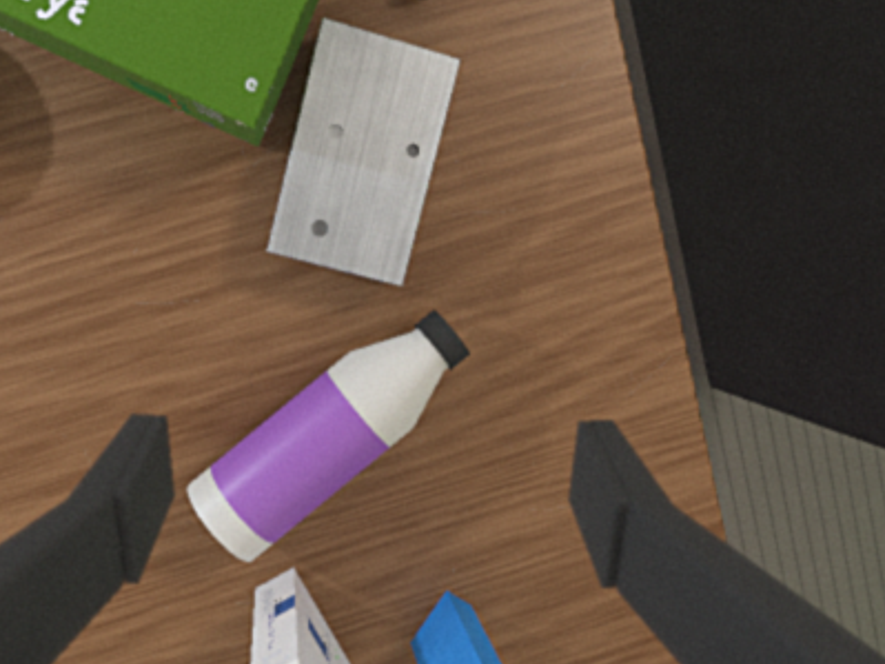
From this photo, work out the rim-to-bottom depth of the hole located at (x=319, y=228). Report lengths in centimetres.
0.7 centimetres
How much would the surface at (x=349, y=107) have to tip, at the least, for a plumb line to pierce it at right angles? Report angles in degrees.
0 degrees
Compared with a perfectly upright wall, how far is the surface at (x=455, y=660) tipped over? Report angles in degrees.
0 degrees
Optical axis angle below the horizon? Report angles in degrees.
77 degrees
